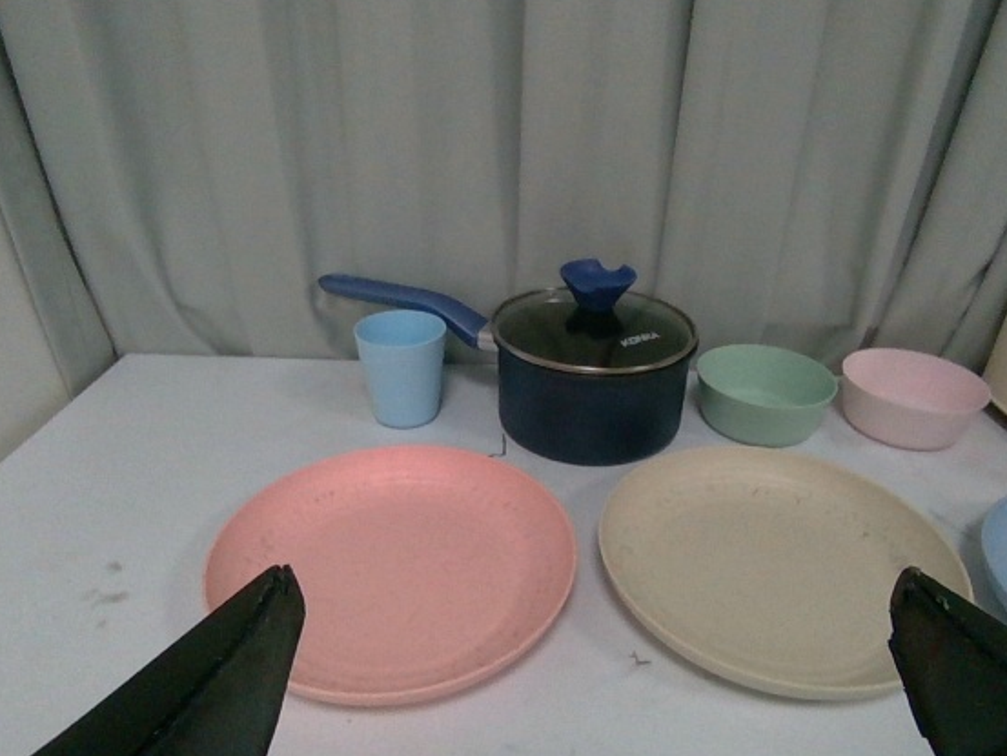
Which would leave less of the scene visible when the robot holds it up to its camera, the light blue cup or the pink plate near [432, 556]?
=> the pink plate
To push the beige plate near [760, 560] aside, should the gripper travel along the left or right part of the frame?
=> right
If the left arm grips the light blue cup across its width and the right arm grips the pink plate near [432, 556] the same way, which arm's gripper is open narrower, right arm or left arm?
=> left arm
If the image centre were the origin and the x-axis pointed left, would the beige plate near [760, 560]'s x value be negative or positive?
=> negative
